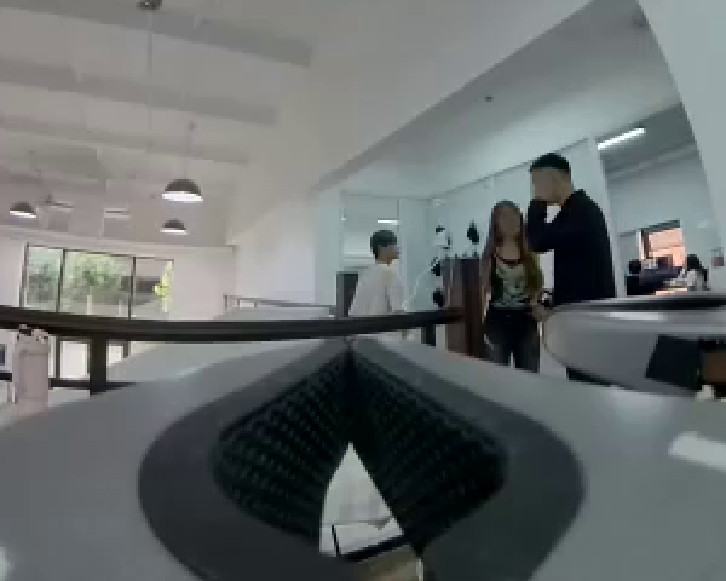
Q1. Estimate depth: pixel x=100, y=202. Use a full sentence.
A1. The camera depth at pixel x=100, y=202 is 4.35 m.

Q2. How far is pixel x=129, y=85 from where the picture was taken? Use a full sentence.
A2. The camera depth at pixel x=129, y=85 is 2.72 m.

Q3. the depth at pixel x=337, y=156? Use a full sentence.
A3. By my estimate, pixel x=337, y=156 is 2.72 m from the camera.

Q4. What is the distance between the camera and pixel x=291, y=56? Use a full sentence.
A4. In camera coordinates, pixel x=291, y=56 has a depth of 2.65 m.

